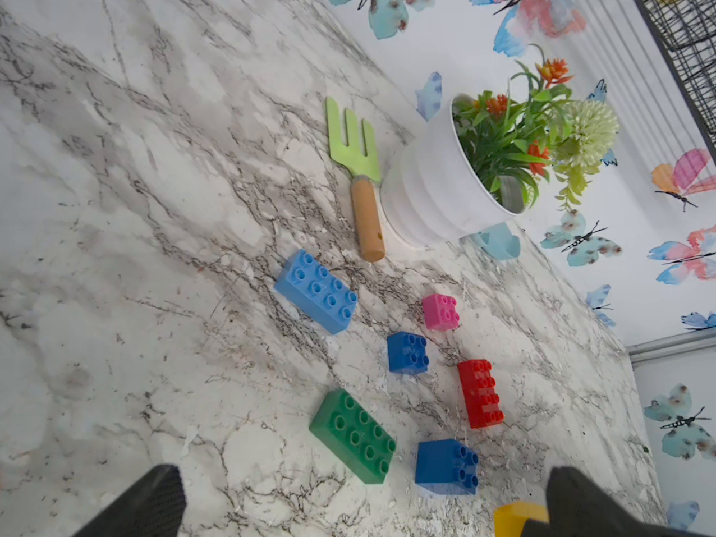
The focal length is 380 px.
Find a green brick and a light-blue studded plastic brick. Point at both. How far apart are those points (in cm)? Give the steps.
Green brick: at (346, 427), depth ≈ 26.7 cm
Light-blue studded plastic brick: at (316, 292), depth ≈ 28.9 cm
Difference in the image plane ≈ 9.1 cm
Depth difference = 28.9 − 26.7 = 2.2 cm
Distance = √(difference in the image plane² + depth difference²) = √(9.1² + 2.2²) = 9.4 cm
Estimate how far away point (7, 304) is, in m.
0.19
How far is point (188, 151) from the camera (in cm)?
28.4
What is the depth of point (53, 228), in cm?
21.1
